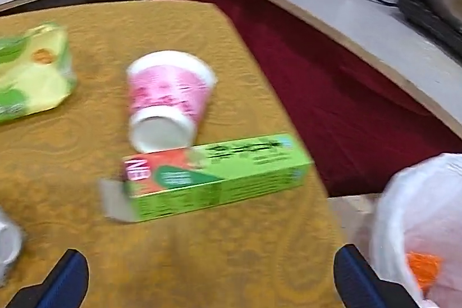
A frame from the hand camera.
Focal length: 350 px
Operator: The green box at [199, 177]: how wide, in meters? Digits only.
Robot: 0.048
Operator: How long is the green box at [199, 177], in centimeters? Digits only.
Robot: 16.8
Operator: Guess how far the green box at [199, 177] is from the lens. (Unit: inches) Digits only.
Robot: 10.0
